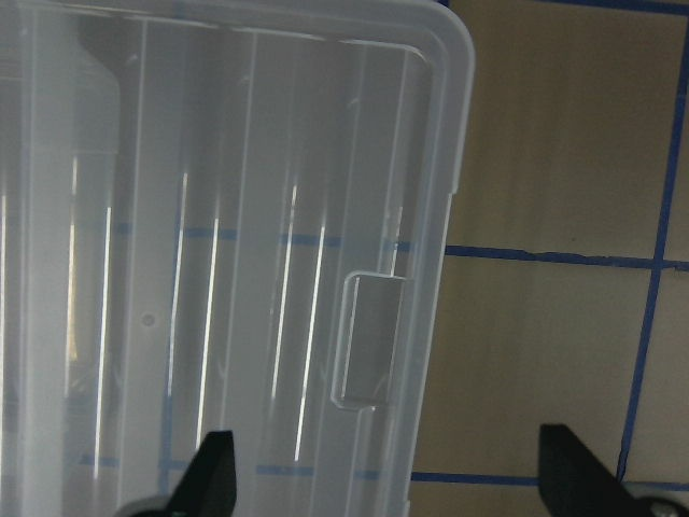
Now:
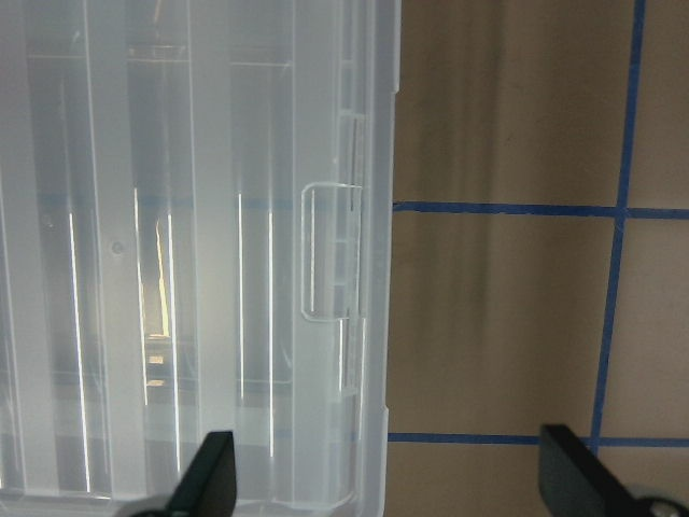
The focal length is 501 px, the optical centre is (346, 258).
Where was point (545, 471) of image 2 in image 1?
on the gripper
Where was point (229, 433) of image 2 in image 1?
on the gripper
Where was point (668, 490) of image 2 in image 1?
out of view
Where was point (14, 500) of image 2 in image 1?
out of view
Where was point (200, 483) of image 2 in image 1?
on the gripper
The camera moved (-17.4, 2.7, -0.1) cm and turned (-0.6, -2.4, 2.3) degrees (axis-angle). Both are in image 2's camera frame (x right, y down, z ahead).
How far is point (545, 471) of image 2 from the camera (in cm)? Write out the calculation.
Same point in image 1: it moves with the camera, so can't triangulate
Estimated depth ≈ 14.1 cm
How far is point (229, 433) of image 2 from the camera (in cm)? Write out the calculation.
Same point in image 1: it moves with the camera, so can't triangulate
Estimated depth ≈ 14.1 cm
